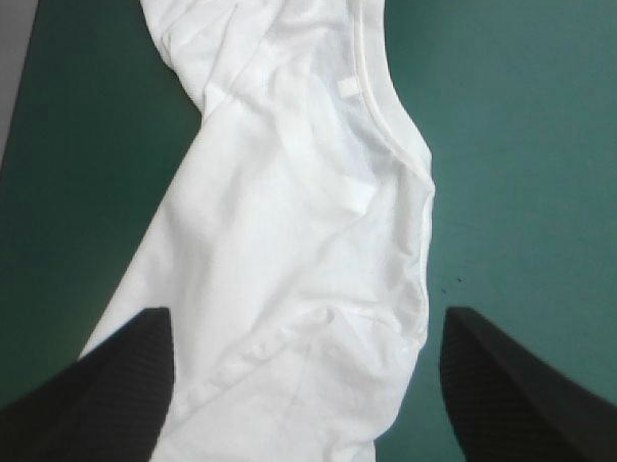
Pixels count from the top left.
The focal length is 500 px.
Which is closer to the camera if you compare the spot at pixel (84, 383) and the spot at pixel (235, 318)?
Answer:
The spot at pixel (84, 383), by the look of it.
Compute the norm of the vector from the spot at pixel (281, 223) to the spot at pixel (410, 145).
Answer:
I get 10.8 cm.
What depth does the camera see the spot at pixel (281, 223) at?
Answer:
The depth is 35.9 cm.
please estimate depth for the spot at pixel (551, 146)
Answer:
I'd say 36.4 cm.
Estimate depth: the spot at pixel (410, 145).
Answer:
It's about 36.0 cm away.
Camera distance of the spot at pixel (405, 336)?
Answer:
Estimated at 34.7 cm.
